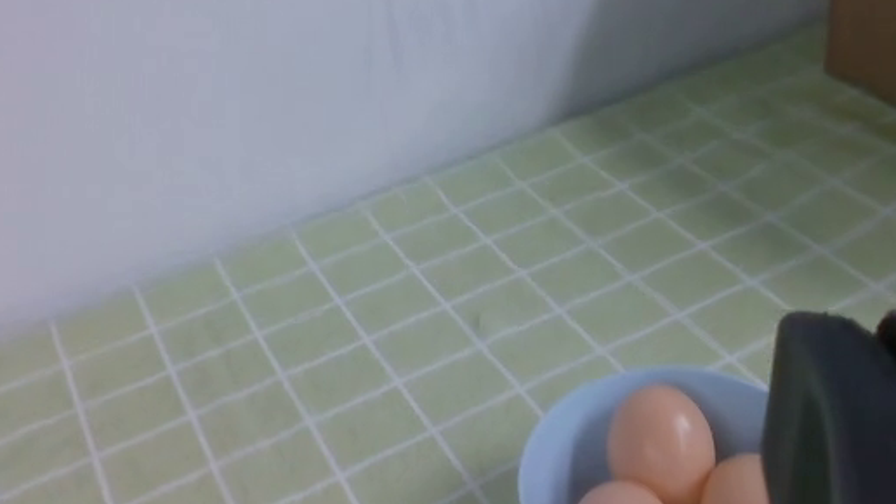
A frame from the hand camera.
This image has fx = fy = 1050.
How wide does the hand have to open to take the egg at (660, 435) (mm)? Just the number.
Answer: 42
